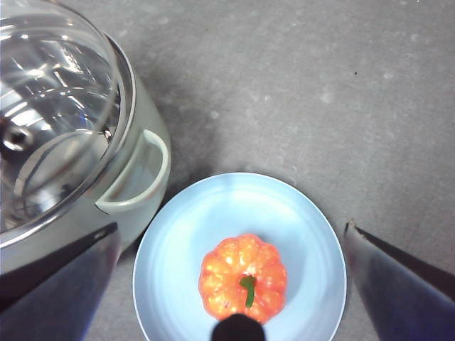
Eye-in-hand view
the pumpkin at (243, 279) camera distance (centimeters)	26.7
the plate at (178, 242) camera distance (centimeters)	34.1
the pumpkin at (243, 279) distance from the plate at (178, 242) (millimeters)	100
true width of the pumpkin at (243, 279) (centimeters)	7.4
